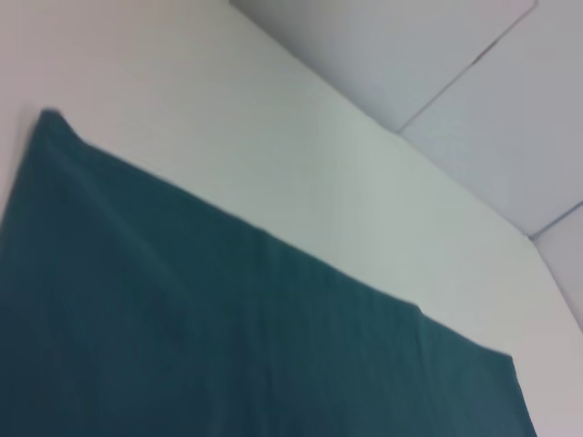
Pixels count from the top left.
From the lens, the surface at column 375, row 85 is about 819 mm away.
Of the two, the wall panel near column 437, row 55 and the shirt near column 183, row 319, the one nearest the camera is the shirt.
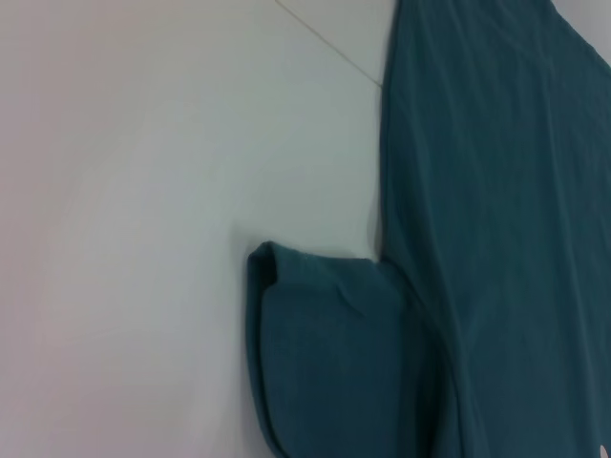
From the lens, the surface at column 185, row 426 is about 186 mm away.
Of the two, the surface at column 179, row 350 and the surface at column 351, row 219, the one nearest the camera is the surface at column 179, row 350.
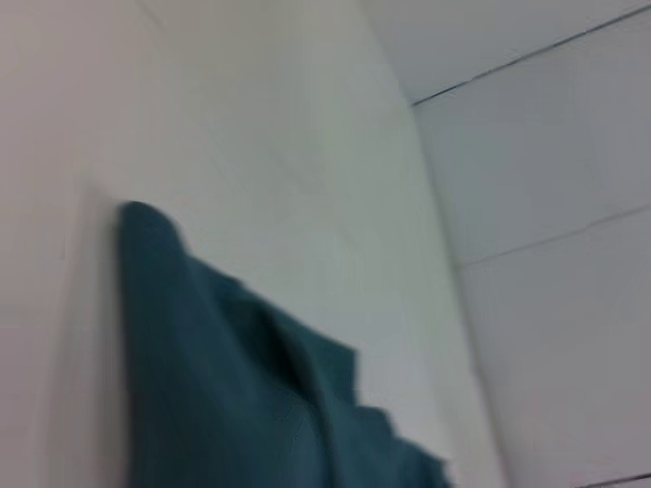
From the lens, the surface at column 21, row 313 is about 227 mm away.
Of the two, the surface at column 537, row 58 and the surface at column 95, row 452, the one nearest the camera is the surface at column 95, row 452.
